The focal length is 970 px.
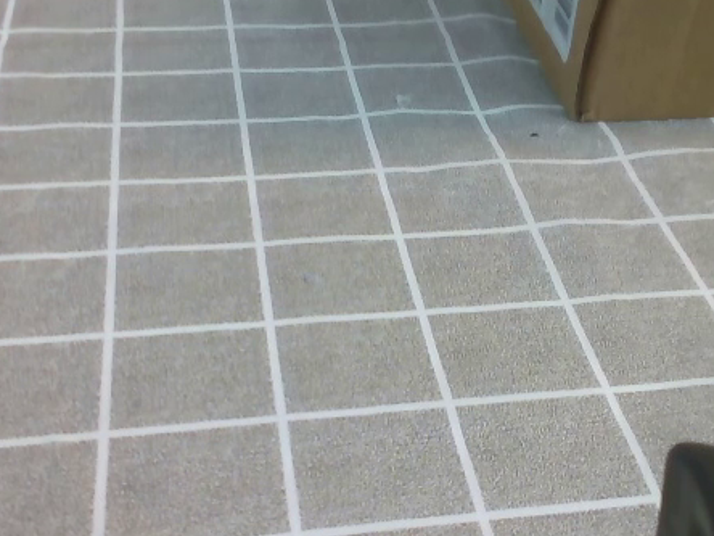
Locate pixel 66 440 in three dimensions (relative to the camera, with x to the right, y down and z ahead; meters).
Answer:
(-0.079, 0.047, 0.266)

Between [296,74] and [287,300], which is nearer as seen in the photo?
[287,300]

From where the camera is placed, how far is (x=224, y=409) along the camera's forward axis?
27.7cm

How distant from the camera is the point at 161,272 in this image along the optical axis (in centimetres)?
32.1

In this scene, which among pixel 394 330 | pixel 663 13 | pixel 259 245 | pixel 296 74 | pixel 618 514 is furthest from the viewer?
pixel 296 74

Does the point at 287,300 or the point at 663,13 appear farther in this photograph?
the point at 663,13

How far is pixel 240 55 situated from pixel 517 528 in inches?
10.27

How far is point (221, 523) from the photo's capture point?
247 millimetres

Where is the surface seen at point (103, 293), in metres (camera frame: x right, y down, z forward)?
(-0.080, 0.008, 0.312)

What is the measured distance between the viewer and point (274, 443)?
0.27 meters

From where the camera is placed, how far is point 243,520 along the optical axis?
24.8cm

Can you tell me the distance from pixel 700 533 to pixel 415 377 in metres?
0.20

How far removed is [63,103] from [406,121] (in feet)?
0.45

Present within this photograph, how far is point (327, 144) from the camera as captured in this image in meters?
0.38

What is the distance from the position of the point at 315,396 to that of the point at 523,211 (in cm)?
11.8

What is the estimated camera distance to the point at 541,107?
411 millimetres

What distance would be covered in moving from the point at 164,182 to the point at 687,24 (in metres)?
0.21

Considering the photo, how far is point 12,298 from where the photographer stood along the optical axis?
0.31m

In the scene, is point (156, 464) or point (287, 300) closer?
point (156, 464)

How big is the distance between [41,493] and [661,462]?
16.7cm

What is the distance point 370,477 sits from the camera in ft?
0.85

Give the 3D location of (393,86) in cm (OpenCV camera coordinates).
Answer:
(1.5, -7.7, 41.9)

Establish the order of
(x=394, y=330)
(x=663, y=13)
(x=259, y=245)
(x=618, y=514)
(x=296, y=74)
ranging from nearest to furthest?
(x=618, y=514)
(x=394, y=330)
(x=259, y=245)
(x=663, y=13)
(x=296, y=74)
